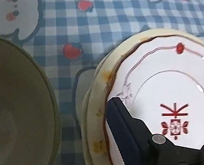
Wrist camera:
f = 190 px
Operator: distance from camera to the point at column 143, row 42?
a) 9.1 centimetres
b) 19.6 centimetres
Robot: b) 19.6 centimetres
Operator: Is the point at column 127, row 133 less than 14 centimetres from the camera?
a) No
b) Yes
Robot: b) Yes
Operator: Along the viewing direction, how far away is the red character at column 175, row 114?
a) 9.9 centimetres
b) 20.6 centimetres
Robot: b) 20.6 centimetres
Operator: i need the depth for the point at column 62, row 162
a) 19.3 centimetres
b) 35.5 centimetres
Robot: a) 19.3 centimetres
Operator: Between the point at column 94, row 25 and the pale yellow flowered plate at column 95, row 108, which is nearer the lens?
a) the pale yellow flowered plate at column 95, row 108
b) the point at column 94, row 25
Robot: a) the pale yellow flowered plate at column 95, row 108
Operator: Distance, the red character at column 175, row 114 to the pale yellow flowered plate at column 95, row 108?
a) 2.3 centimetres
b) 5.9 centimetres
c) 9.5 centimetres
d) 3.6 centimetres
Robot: c) 9.5 centimetres
